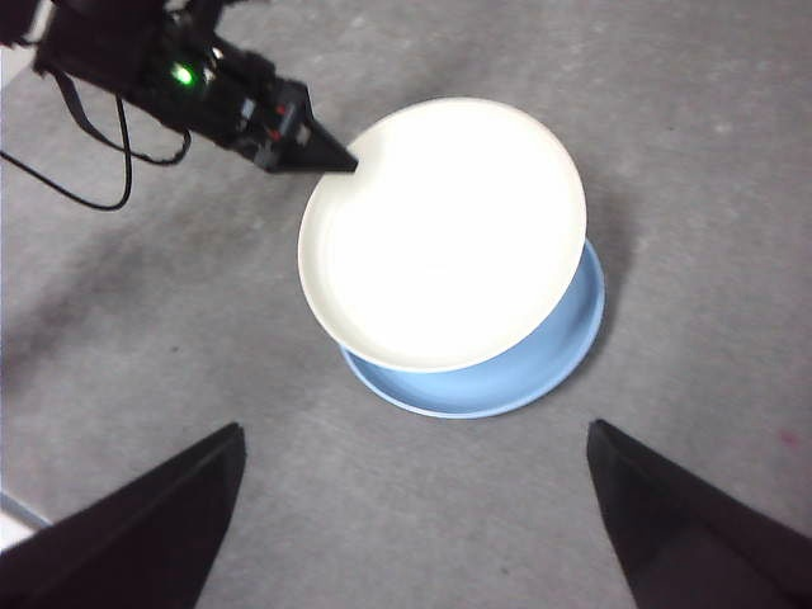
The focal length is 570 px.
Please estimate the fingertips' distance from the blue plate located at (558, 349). 29.9 centimeters
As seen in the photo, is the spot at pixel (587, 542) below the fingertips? yes
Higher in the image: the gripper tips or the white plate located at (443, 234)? the white plate located at (443, 234)
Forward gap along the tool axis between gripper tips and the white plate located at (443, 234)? 28.8 centimeters
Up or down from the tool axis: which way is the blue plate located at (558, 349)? down
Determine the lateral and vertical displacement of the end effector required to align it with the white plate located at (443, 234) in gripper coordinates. right: 1.9 centimeters and down: 2.8 centimeters
